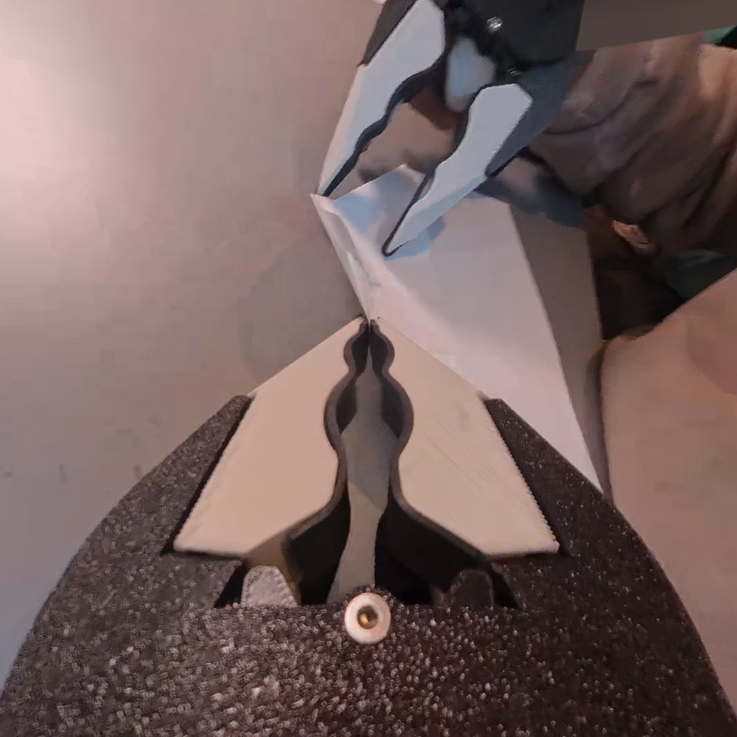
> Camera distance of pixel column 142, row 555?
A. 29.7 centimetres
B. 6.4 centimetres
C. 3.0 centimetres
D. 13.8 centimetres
B
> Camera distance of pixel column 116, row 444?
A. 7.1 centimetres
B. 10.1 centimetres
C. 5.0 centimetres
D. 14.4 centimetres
D
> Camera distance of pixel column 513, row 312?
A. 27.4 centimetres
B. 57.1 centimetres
A
